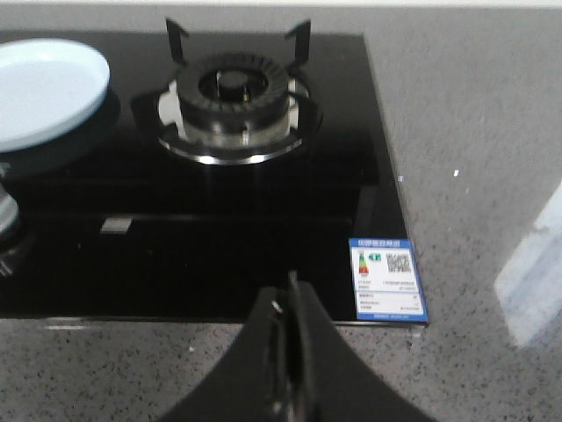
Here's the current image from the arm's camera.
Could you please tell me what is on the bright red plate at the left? The plate at the left isn't red but a pale, whitish colour, and nothing can be seen on it.
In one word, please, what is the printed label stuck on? Stove
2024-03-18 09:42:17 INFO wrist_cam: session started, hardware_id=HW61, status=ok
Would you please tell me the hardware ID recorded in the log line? The hardware ID in the log line is HW61.
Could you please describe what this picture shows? A dark gripper reaches over a speckled grey countertop towards a black gas stove with a burner, a pale plate and a printed label on it.
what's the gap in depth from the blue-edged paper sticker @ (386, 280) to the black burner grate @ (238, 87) about 4.3 inches
